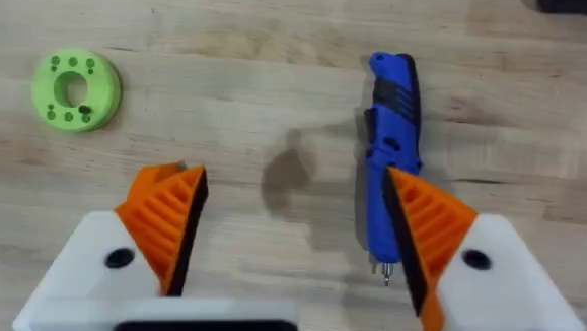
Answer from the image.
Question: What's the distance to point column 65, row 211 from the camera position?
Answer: around 41.5 cm

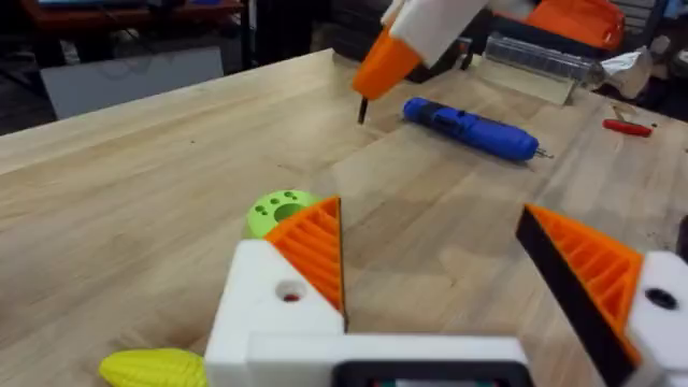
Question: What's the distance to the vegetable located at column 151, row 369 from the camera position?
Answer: around 25.5 cm

